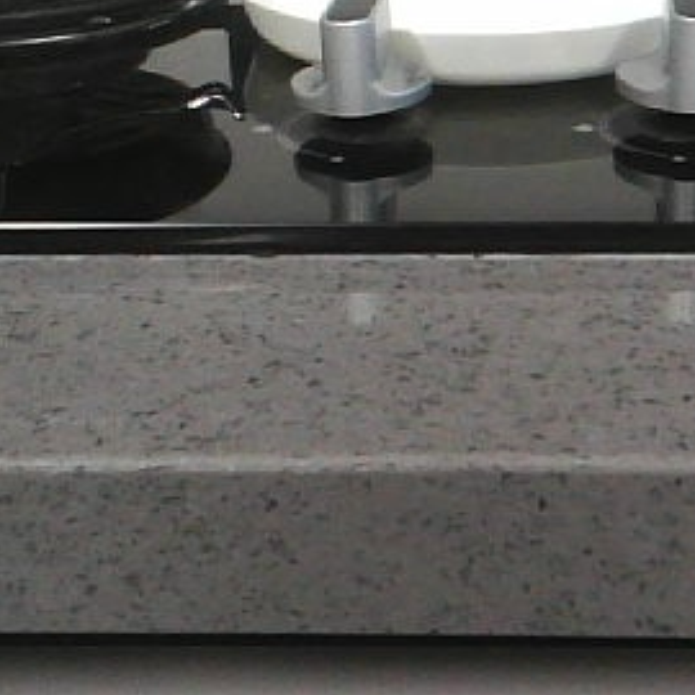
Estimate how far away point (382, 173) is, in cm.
36.0
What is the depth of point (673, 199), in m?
0.357
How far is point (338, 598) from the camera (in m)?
0.244
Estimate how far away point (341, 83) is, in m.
0.349
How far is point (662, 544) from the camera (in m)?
0.238
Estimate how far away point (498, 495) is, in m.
0.235
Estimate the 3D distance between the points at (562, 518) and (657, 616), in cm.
2.9
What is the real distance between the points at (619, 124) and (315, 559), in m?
0.209
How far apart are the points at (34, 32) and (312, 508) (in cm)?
29.0
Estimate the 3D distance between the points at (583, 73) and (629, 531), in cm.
19.5
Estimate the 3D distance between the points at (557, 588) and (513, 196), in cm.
62.8
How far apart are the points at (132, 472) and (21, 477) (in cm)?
2.1
